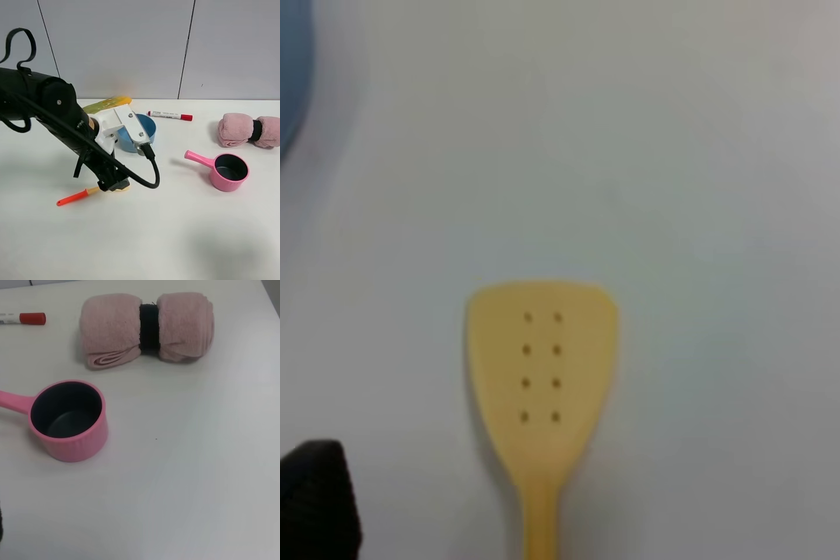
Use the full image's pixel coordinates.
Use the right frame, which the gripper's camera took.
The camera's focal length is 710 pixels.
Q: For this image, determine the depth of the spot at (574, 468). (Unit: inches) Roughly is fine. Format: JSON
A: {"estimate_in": 9}
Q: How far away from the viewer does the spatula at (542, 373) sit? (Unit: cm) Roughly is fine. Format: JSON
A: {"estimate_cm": 22}
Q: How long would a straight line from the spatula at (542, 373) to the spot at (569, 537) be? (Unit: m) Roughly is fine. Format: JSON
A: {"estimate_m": 0.05}
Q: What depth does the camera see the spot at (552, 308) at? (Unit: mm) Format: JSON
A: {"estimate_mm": 222}
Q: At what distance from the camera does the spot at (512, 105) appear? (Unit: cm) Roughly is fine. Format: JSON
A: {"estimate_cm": 23}
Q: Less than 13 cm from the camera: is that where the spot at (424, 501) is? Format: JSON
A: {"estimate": false}
